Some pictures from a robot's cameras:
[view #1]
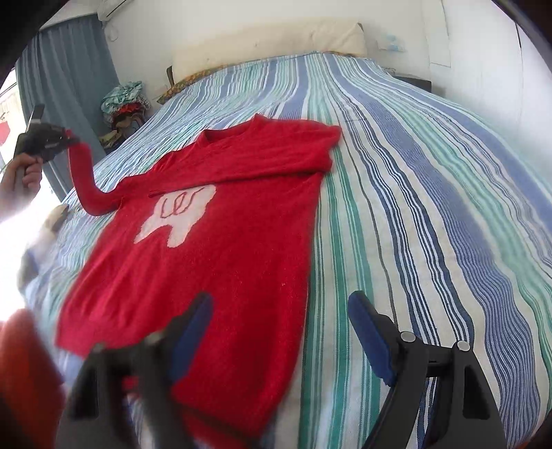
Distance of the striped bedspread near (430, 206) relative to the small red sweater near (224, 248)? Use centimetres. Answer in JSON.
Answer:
{"answer_cm": 21.1}
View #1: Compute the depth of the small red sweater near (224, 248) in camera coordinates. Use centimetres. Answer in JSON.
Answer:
{"answer_cm": 19.2}
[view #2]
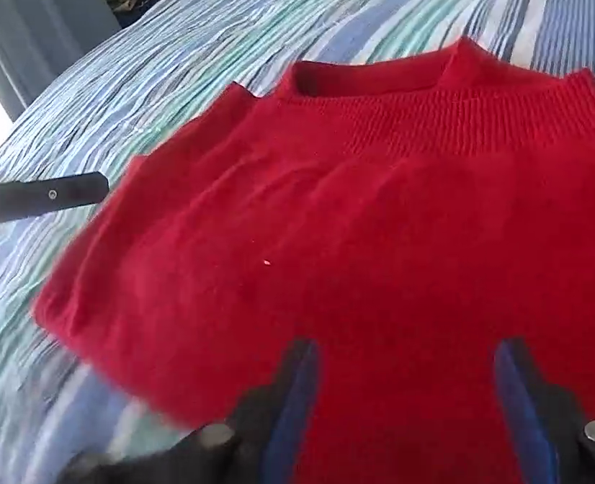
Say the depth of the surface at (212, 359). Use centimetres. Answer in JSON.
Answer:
{"answer_cm": 18.9}
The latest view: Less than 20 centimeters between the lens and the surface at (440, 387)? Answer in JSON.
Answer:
{"answer": true}
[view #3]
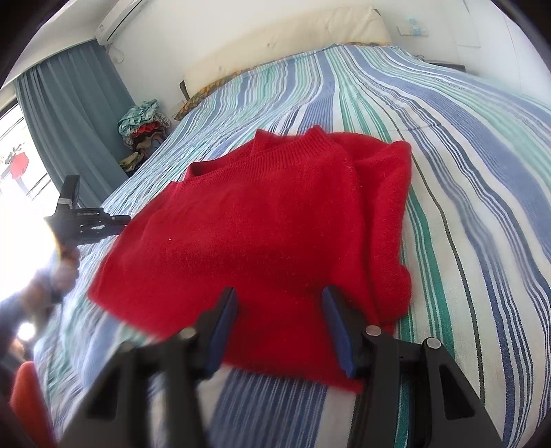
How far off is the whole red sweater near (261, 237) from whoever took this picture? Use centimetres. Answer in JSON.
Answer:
{"answer_cm": 13.2}
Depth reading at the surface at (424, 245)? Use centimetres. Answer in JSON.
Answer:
{"answer_cm": 10.1}
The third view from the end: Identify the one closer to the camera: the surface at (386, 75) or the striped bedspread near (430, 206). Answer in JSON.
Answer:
{"answer": "striped bedspread near (430, 206)"}
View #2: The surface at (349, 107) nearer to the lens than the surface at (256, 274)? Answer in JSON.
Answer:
{"answer": false}
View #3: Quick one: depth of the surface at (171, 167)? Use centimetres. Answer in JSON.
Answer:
{"answer_cm": 52.6}
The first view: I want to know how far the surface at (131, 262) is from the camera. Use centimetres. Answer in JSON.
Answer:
{"answer_cm": 21.2}
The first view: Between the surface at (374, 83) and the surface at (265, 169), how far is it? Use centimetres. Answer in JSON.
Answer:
{"answer_cm": 85.2}
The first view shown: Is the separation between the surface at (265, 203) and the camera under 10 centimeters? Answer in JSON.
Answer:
{"answer": false}
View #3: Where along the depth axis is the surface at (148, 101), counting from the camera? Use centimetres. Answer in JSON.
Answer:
{"answer_cm": 160.0}
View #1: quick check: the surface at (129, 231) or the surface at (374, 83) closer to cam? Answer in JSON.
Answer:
{"answer": "surface at (129, 231)"}
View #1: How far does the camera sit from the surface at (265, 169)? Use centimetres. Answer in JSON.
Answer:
{"answer_cm": 27.1}
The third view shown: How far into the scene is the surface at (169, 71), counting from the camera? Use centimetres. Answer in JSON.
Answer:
{"answer_cm": 136.1}
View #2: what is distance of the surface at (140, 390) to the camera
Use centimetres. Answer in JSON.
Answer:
{"answer_cm": 20.5}
